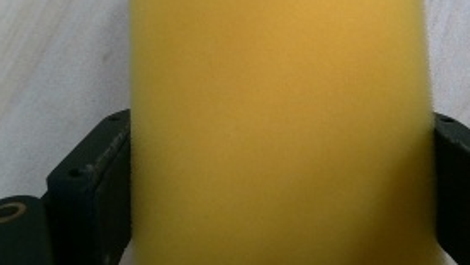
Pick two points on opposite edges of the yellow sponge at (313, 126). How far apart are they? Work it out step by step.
Physical span: about 6.6 cm
Edge pixels: (133, 129), (432, 125)
Span in the image = sqrt((432 - 133)^2 + (129 - 125)^2) = 299 px
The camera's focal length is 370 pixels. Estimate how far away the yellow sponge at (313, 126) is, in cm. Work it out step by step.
Depth = focal length * physical span / span in the image = 370 * 6.6 / 299 = 8.2 cm
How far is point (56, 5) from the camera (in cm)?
11.4
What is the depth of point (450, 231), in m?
0.08
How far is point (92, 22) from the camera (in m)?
0.11
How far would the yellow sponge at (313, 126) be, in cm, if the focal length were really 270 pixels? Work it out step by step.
Depth = focal length * physical span / span in the image = 270 * 6.6 / 299 = 6.0 cm
